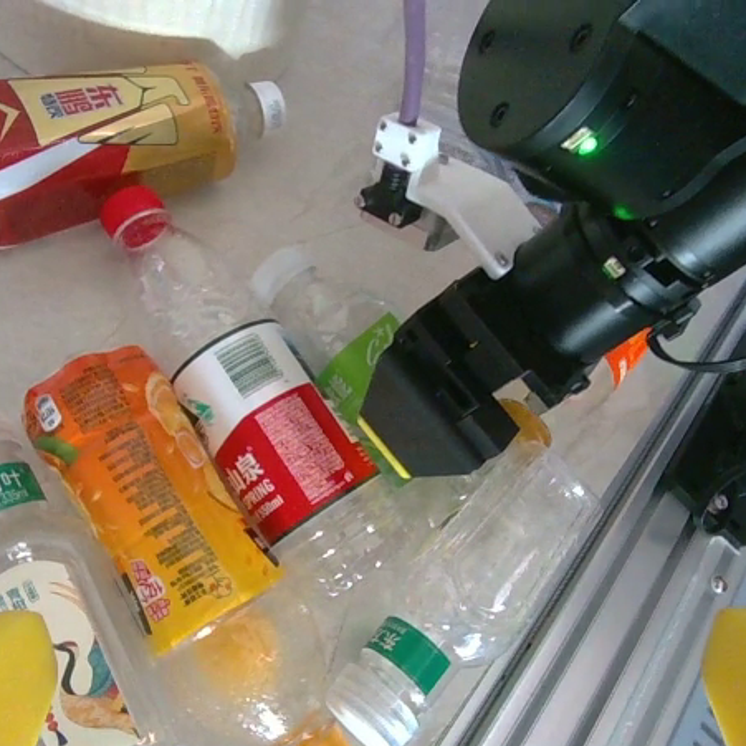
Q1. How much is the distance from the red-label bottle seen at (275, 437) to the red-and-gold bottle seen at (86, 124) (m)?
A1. approx. 0.177 metres

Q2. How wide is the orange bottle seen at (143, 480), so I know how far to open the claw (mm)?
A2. approx. 53 millimetres

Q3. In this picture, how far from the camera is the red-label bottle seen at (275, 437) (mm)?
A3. approx. 284 millimetres

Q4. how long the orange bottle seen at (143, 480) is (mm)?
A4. approx. 120 millimetres

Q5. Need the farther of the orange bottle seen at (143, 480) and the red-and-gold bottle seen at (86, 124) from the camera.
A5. the red-and-gold bottle

